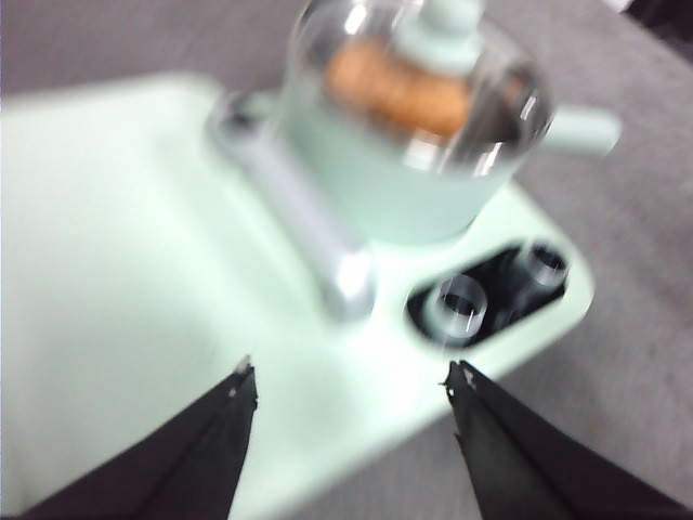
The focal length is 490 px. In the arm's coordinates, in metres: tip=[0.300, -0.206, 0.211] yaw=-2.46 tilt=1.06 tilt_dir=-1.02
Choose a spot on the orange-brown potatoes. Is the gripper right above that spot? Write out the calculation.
Orange-brown potatoes: at (396, 92)
Going straight down, the gripper lands at: (299, 490)
Error right in the image ≈ 0.033 m
Error up in the image ≈ 0.199 m
Image right, in the arm's axes = (cos(yaw), sin(yaw)) = (cos(-2.46), sin(-2.46)) = (-0.777, -0.630)
Image up, in the arm's axes = (-sin(yaw), cos(yaw)) = (0.630, -0.777)
Move = error right * image right + error up * image up = 0.033 * (-0.777, -0.630) + 0.199 * (0.630, -0.777) = (0.100, -0.175) m
Goal = tip + move = (0.300, -0.206) + (0.100, -0.175) = (0.400, -0.381) m
Distance to move = sqrt(0.100^2 + (-0.175)^2) = 0.202 m
Lined up (within 0.02 m)? 0.202 >= 0.02, so no
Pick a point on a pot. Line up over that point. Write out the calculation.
Pot: at (401, 174)
Going straight down, the gripper lands at: (299, 490)
Error right in the image ≈ 0.036 m
Error up in the image ≈ 0.145 m
Image right, in the arm's axes = (cos(yaw), sin(yaw)) = (cos(-2.46), sin(-2.46)) = (-0.777, -0.630)
Image up, in the arm's axes = (-sin(yaw), cos(yaw)) = (0.630, -0.777)
Move = error right * image right + error up * image up = 0.036 * (-0.777, -0.630) + 0.145 * (0.630, -0.777) = (0.063, -0.135) m
Goal = tip + move = (0.300, -0.206) + (0.063, -0.135) = (0.363, -0.341) m
Distance to move = sqrt(0.063^2 + (-0.135)^2) = 0.149 m
Lined up to begin with (within 0.02 m)? 0.149 >= 0.02, so no
